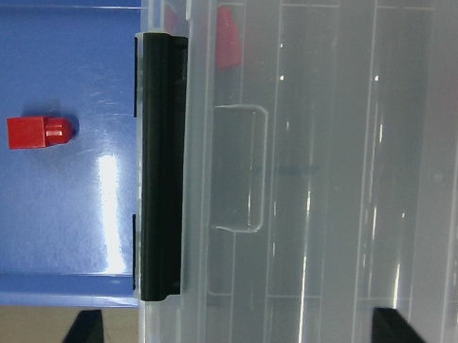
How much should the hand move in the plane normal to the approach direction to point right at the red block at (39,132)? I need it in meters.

To line the gripper up with the red block at (39,132) in its own frame, it should move 0.177 meters to the left and 0.051 meters up.

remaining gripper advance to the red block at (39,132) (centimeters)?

Estimated 27.9 centimeters.

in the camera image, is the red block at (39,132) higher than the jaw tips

Yes.

